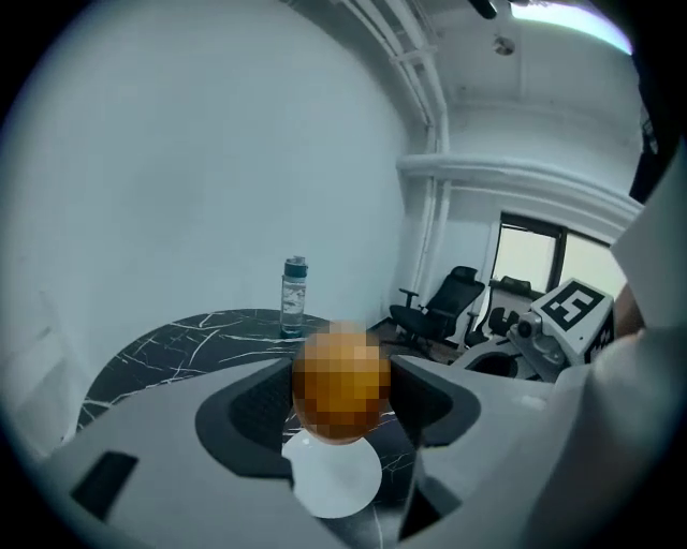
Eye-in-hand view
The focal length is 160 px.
<question>Which is the far one, the spot at column 412, row 228 or the spot at column 470, row 164?</question>
<answer>the spot at column 412, row 228</answer>
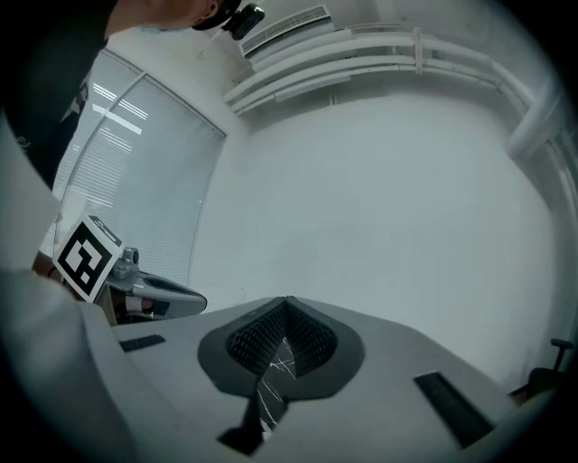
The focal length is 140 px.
<question>Which is the far one, the spot at column 183, row 268 or the spot at column 381, row 143?</question>
<answer>the spot at column 183, row 268</answer>
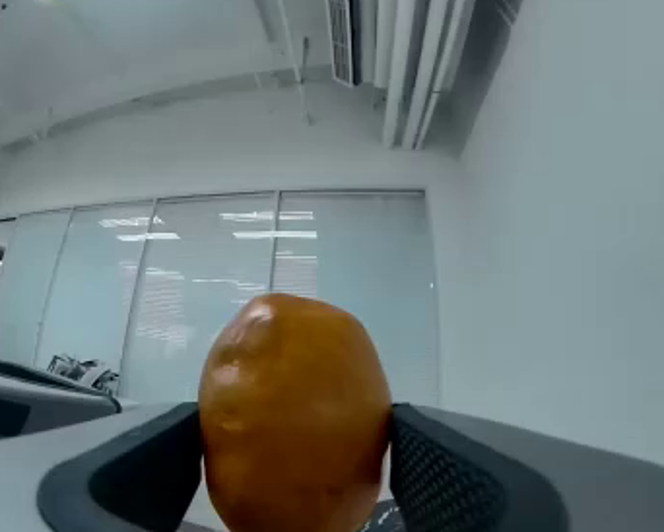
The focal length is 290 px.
<question>Which is the far one, the spot at column 542, row 94 or the spot at column 162, row 92?</question>
<answer>the spot at column 162, row 92</answer>
